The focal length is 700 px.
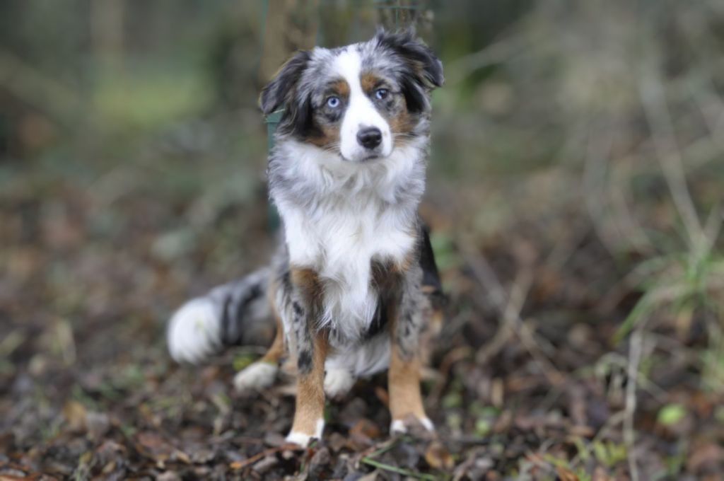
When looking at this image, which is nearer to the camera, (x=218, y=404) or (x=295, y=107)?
(x=295, y=107)

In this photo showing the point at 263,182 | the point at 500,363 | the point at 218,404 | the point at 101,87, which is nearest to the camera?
the point at 218,404

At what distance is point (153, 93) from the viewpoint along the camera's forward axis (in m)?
10.7

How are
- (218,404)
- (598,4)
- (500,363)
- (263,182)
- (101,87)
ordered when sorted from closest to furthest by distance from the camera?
(218,404)
(500,363)
(263,182)
(598,4)
(101,87)

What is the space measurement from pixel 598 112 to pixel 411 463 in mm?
5046

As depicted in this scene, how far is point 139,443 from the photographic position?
10.6 feet

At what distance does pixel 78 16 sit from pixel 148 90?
196 centimetres

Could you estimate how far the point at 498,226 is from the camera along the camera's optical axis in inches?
241

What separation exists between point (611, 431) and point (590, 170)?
326 centimetres

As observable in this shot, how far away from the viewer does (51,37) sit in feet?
26.8

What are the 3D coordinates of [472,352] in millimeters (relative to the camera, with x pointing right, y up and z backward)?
(685, -693, -4355)

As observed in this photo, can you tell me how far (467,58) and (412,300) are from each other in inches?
147

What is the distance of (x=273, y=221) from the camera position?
4086 millimetres

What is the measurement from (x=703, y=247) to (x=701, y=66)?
9.29 ft

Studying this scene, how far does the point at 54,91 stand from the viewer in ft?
27.0

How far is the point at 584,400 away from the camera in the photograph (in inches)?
159

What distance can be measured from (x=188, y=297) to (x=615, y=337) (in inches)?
117

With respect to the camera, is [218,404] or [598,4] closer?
[218,404]

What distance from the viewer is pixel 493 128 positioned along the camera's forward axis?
25.2ft

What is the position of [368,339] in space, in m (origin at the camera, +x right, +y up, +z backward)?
(0.03, -0.41, -2.93)

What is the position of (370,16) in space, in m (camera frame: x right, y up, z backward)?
(0.04, 1.09, -3.43)

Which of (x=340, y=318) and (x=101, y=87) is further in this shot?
(x=101, y=87)

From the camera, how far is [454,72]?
6.78 metres
